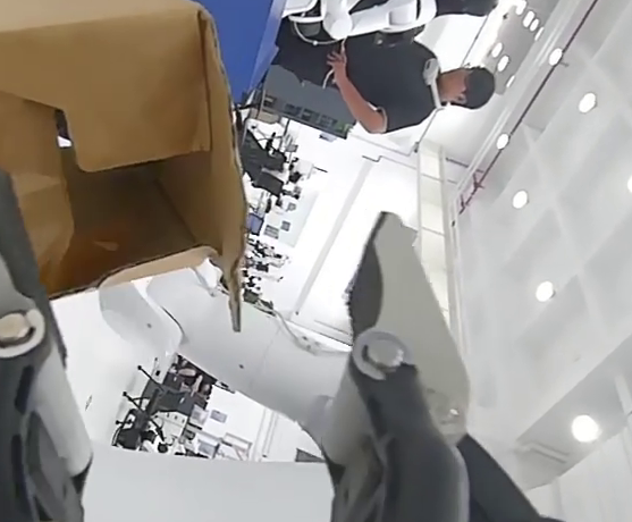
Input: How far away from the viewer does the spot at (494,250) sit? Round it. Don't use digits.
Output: seven hundred fifty-three centimetres
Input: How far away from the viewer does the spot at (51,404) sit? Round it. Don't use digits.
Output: nine centimetres
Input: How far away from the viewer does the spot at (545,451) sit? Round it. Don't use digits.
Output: six hundred fifty-one centimetres
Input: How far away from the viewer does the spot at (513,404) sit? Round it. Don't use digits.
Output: six hundred sixty-three centimetres
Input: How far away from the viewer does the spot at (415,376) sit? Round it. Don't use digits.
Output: ten centimetres
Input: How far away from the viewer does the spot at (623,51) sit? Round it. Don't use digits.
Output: six hundred twenty-three centimetres
